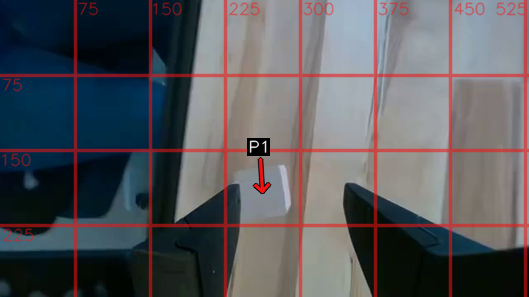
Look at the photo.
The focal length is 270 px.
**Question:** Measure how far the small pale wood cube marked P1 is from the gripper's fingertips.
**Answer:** 5.8 centimetres

